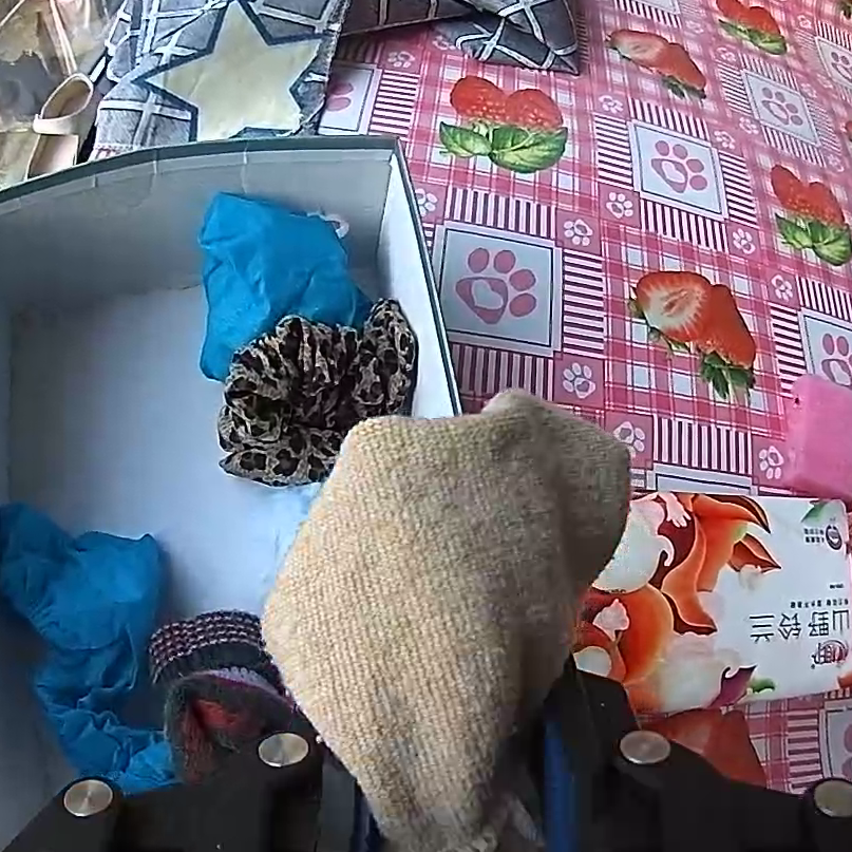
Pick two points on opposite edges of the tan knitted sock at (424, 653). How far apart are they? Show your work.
True span ≈ 4.1 cm
Edges: (263, 617), (551, 682)
Span in the image = sqrt((551 - 263)^2 + (682 - 617)^2) = 295 px
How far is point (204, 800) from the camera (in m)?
0.065
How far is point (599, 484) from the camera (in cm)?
10.2
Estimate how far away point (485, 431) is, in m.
0.088
